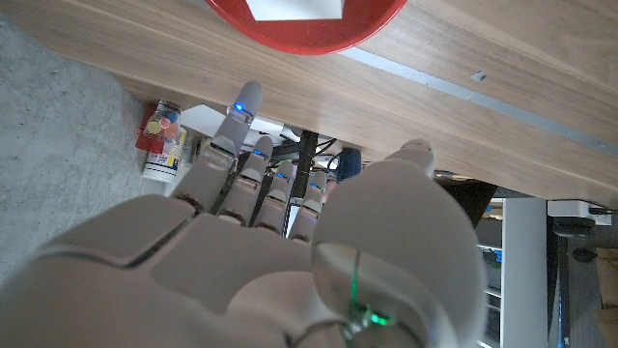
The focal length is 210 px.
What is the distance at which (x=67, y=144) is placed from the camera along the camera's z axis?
48.5 cm

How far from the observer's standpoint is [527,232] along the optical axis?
1542 mm

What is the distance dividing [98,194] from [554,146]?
3.471 ft

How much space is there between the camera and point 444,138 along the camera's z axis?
0.424 meters

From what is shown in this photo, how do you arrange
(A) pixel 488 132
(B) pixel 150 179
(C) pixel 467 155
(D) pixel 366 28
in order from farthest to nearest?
(B) pixel 150 179
(C) pixel 467 155
(A) pixel 488 132
(D) pixel 366 28

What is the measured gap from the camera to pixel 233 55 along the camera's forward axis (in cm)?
31.1

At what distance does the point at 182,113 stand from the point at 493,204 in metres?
2.069

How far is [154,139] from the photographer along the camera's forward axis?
0.681m

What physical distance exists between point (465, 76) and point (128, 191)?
0.969m

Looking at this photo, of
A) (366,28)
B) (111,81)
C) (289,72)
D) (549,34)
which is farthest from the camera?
(111,81)

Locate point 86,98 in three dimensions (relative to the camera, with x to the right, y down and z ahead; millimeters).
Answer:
(-519, -178, 509)

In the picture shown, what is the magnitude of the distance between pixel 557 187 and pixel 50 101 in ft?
3.869

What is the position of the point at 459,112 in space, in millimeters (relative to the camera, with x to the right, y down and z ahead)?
(243, -97, 337)

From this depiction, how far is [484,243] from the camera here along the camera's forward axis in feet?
5.621

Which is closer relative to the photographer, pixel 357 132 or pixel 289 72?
pixel 289 72

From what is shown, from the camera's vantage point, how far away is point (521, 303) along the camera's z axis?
1.490 m

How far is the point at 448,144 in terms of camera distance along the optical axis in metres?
0.445

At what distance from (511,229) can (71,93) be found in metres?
2.276

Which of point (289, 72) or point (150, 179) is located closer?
point (289, 72)

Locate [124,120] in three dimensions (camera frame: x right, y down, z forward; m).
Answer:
(-0.554, -0.167, 0.656)

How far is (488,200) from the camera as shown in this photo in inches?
27.99

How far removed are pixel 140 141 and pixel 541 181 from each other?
1.138 m

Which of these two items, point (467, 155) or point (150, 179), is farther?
point (150, 179)
